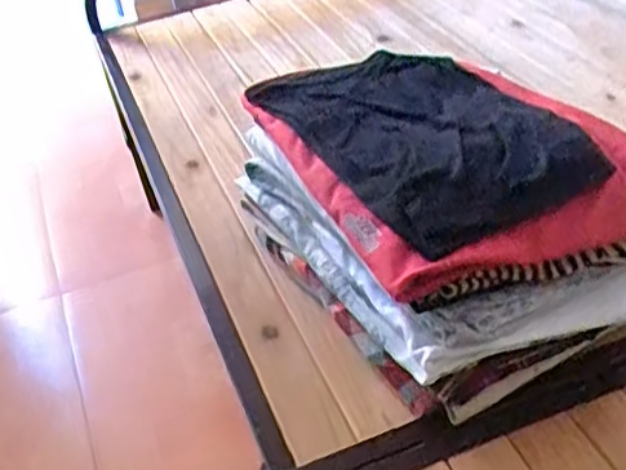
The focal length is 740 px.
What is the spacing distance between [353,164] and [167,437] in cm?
82.0

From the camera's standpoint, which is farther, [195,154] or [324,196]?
[195,154]

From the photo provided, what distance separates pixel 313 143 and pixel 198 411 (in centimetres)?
73.9

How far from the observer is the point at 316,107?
2.140 feet

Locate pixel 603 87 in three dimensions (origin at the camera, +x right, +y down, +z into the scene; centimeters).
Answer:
(36.5, -18.6, 93.9)

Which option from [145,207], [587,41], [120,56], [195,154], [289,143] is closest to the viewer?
[289,143]

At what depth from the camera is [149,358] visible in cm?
135.1

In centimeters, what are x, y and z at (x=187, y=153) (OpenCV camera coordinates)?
(-14.9, -9.8, 87.9)

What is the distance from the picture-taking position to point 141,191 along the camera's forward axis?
1568mm

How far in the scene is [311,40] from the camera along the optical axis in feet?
3.810

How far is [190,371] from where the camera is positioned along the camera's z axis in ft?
4.101

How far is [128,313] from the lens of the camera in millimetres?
1357

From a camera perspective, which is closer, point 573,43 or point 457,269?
point 457,269

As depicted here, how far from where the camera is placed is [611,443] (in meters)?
0.514

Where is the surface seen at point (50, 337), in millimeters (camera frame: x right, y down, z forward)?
(-473, 185, 1326)

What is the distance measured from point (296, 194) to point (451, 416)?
0.230 meters

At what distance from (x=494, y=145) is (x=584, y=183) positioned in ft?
0.229

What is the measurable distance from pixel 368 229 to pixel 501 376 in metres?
0.146

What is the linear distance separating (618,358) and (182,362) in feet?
2.758

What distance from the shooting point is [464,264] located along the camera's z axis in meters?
0.488

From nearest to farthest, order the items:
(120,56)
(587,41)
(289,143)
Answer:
1. (289,143)
2. (587,41)
3. (120,56)

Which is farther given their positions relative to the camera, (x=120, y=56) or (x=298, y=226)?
(x=120, y=56)

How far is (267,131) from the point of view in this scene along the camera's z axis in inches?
26.52
